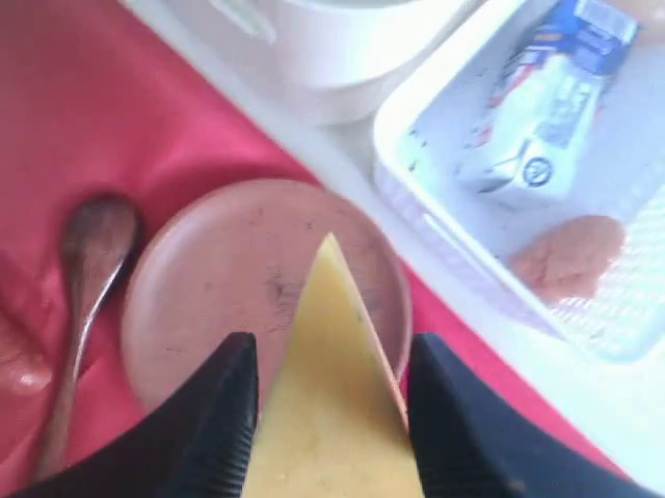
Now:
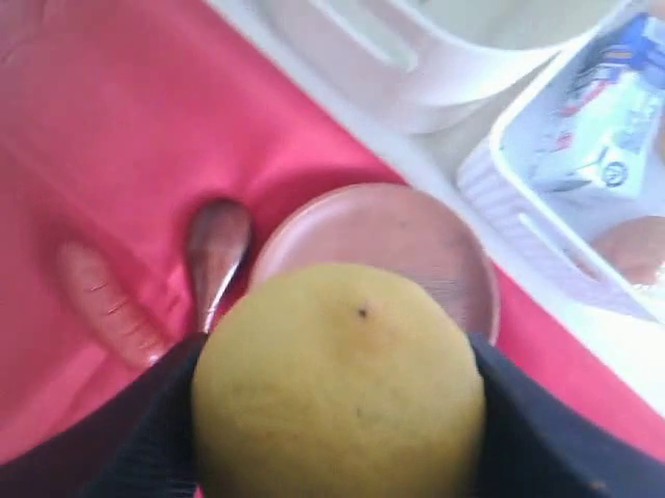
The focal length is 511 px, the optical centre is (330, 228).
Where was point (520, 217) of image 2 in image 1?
[424, 219]
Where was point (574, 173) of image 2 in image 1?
[492, 171]
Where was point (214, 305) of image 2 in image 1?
[91, 314]
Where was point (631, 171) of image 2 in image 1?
[557, 168]
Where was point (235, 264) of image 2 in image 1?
[116, 267]
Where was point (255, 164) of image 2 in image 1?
[145, 156]
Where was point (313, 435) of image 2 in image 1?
out of view
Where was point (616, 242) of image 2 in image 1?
[548, 248]
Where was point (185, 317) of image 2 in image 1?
[60, 326]
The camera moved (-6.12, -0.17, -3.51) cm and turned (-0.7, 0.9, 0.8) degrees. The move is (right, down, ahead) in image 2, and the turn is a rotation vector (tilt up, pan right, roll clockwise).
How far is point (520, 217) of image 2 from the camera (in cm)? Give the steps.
Same point in image 1: (424, 219)
Lens distortion: small
With the camera's turn undone = (424, 219) rotated by (0.7, -0.9, -0.8) degrees = (416, 212)
Disparity in x = 416 − 520 = -104 px
Pixels from centre = 416 − 330 = 86 px
Depth = (focal length × move right − pixels from centre × move ahead) ÷ disparity = (511 × (-6.12) − 86 × (-3.51)) ÷ (-104) = (-3127.32 − (-301.86)) ÷ (-104) = -2825.46 ÷ (-104) = 27.2 cm
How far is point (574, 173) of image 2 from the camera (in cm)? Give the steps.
Same point in image 1: (492, 171)
Lens distortion: small
With the camera's turn undone = (492, 171) rotated by (0.7, -0.9, -0.8) degrees = (483, 163)
Disparity in x = 483 − 574 = -91 px
Pixels from centre = 483 − 330 = 153 px
Depth = (focal length × move right − pixels from centre × move ahead) ÷ disparity = (511 × (-6.12) − 153 × (-3.51)) ÷ (-91) = (-3127.32 − (-537.03)) ÷ (-91) = -2590.29 ÷ (-91) = 28.5 cm
